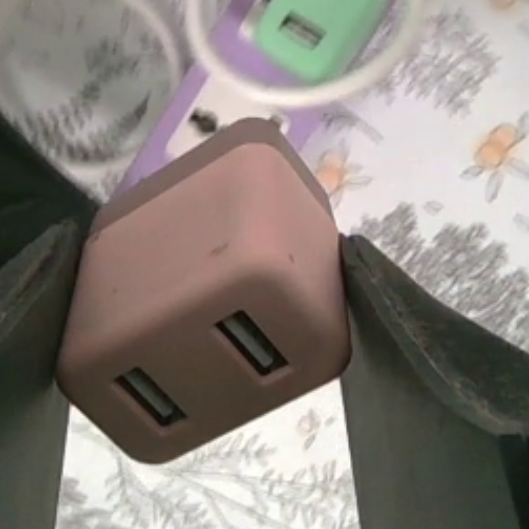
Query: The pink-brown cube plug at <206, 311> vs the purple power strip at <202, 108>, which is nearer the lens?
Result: pink-brown cube plug
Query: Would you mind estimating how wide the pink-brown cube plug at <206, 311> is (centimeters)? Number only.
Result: 5.1
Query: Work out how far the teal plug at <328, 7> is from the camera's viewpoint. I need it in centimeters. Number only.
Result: 23.8
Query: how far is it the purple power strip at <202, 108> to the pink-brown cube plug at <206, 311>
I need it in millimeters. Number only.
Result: 184
